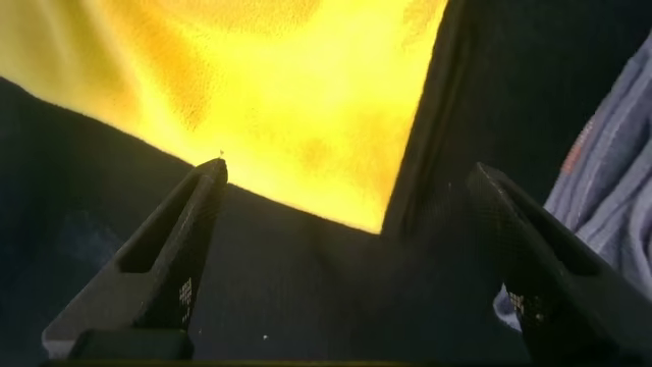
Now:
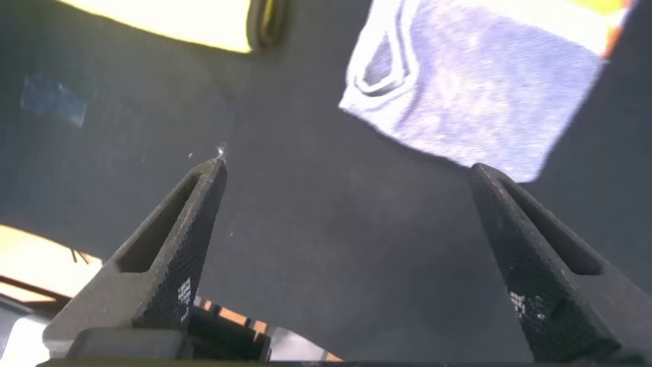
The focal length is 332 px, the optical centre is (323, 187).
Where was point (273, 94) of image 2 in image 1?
[392, 276]
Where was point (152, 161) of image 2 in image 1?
[207, 337]
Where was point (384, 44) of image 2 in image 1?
hidden
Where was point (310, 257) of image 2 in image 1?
out of view
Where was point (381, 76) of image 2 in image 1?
hidden
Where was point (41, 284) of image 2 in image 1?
out of view
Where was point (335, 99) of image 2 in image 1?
[482, 294]
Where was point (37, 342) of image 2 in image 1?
out of view
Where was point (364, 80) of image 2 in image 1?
hidden
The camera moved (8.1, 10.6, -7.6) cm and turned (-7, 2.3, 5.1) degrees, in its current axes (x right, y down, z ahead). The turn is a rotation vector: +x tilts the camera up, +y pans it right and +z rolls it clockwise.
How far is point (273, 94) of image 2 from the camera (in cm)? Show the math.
Match in image 1: (392, 276)
Lens distortion: small
Without the rotation = (392, 276) rotated by (7, -2.3, -5.1) degrees = (382, 228)
Disparity in y = 228 - 94 = 134 px
Pixels from centre = 228 - 187 = 41 px
Depth = (focal length * move down - pixels from centre * move ahead) / disparity = (332 * 10.6 - 41 * (-7.6)) / 134 = (3519.2 - (-311.6)) / 134 = 3830.8 / 134 = 28.6 cm
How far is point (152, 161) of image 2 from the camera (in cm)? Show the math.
Match in image 1: (207, 337)
Lens distortion: small
Without the rotation = (207, 337) rotated by (7, -2.3, -5.1) degrees = (209, 302)
Disparity in y = 302 - 161 = 141 px
Pixels from centre = 302 - 187 = 115 px
Depth = (focal length * move down - pixels from centre * move ahead) / disparity = (332 * 10.6 - 115 * (-7.6)) / 141 = (3519.2 - (-874)) / 141 = 4393.2 / 141 = 31.2 cm
